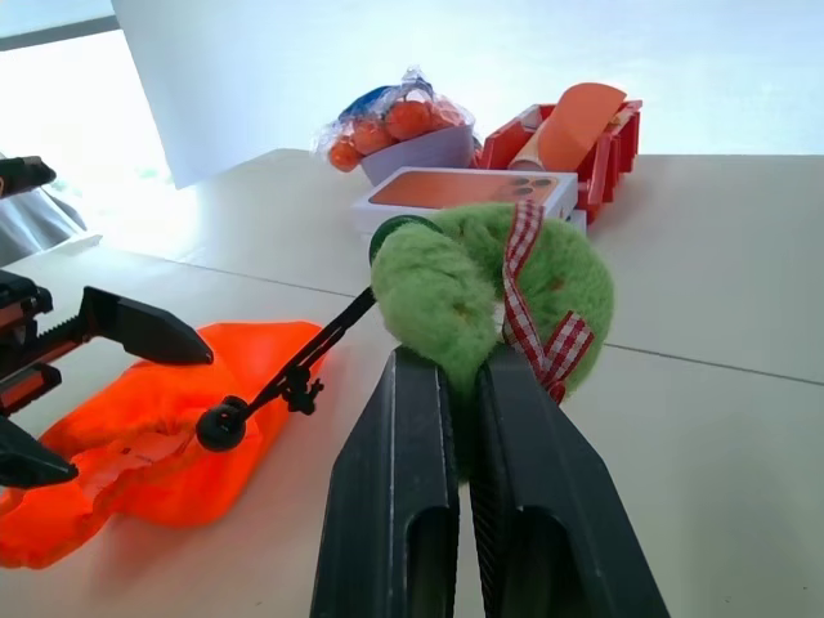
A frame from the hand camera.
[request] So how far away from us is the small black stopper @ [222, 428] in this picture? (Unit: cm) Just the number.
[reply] 18.8
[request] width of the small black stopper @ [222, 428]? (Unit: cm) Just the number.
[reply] 1.8
